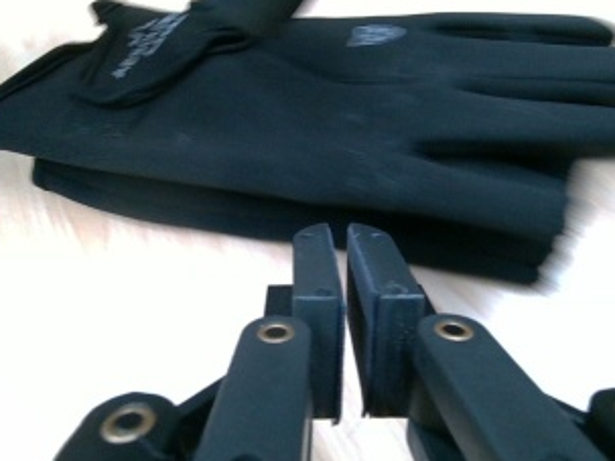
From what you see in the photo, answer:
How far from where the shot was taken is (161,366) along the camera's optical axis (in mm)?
128

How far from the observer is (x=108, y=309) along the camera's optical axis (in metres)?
0.139

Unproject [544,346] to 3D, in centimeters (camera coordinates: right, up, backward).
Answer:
(6.3, -3.1, -11.7)

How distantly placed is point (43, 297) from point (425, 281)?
0.121 m

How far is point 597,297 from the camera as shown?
0.424 feet

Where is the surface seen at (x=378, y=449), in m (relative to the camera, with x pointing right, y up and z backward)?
(0.018, -0.056, -0.112)

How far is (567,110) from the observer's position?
130mm

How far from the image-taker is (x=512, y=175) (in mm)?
124

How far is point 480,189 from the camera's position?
11.1cm

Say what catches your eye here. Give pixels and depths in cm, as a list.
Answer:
- glove [299, 116]: 13.6 cm

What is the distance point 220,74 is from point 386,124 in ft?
0.219

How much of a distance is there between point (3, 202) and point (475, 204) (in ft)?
0.548

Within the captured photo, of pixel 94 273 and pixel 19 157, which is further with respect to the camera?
pixel 19 157

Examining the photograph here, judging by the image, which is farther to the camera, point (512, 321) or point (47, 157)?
point (47, 157)

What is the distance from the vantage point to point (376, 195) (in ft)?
0.367

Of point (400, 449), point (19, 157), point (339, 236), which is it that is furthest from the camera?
point (19, 157)

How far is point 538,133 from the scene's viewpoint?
12.5cm

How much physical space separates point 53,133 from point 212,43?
65 millimetres
